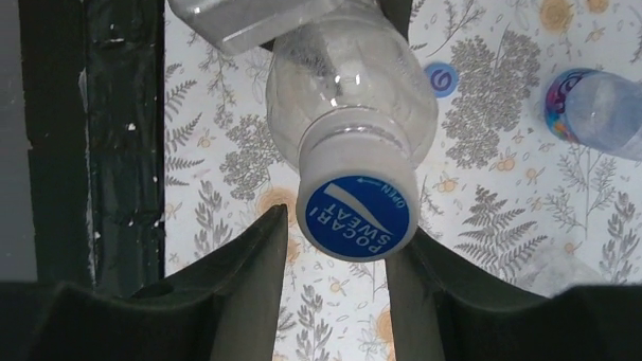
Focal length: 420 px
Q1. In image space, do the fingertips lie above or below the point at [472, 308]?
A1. The fingertips appear above the point at [472, 308] in the photo.

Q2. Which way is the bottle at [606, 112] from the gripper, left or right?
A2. From what I can see, right.

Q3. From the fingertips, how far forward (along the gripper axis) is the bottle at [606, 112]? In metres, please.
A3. 0.128 metres.

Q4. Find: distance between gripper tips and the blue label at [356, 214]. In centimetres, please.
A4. Distance is 5.4 centimetres.

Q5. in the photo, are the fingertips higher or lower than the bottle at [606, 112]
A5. The fingertips are lower in the photo.

